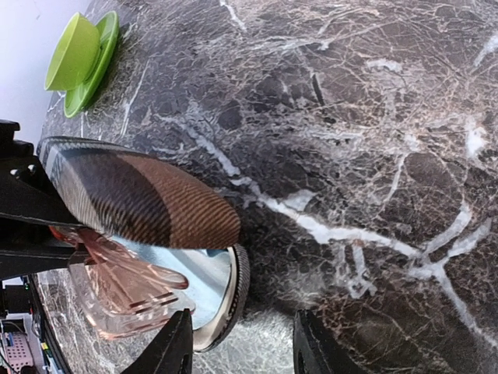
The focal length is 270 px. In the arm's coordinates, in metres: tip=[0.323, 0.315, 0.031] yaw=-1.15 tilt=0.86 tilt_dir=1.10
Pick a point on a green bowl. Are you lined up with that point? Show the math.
Green bowl: at (75, 56)
Spot straight below the gripper: (269, 311)
Offset right in the image ≈ -0.223 m
Offset up in the image ≈ 0.231 m
Image right, in the arm's axes = (cos(yaw), sin(yaw)) = (cos(-1.15), sin(-1.15)) = (0.408, -0.913)
Image up, in the arm's axes = (-sin(yaw), cos(yaw)) = (0.913, 0.408)
Move = offset right × image right + offset up × image up = -0.223 × (0.408, -0.913) + 0.231 × (0.913, 0.408) = (0.120, 0.298) m
New position = tip + move = (0.323, 0.315) + (0.120, 0.298) = (0.443, 0.613) m
Length of the move = √(0.120² + 0.298²) = 0.321 m
Lined up (within 0.02 m)? 0.321 ≥ 0.02, so no
